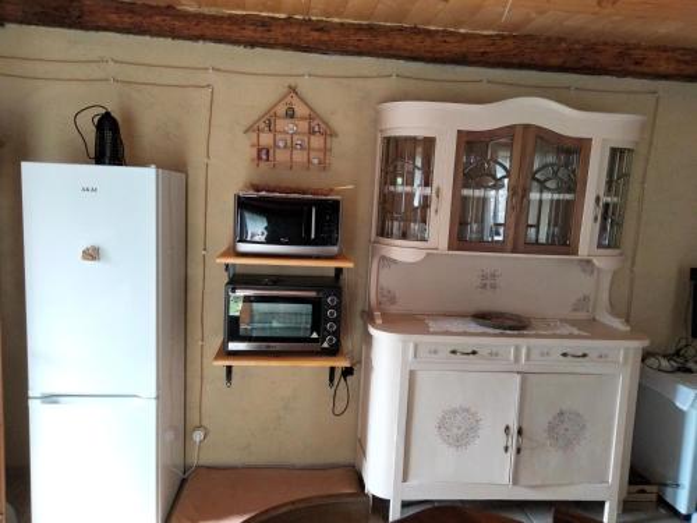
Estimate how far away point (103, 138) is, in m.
2.049
